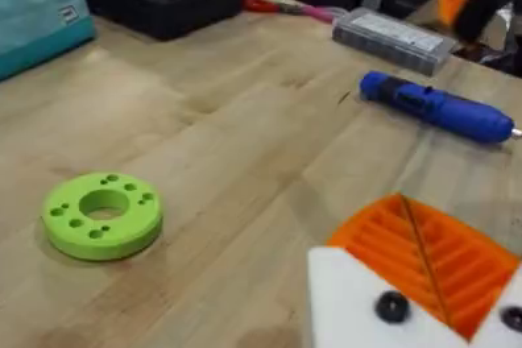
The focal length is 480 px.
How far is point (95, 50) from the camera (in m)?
0.633
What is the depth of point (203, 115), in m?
0.556
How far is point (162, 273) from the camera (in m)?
0.361
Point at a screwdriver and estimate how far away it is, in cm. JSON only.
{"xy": [436, 103], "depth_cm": 61.9}
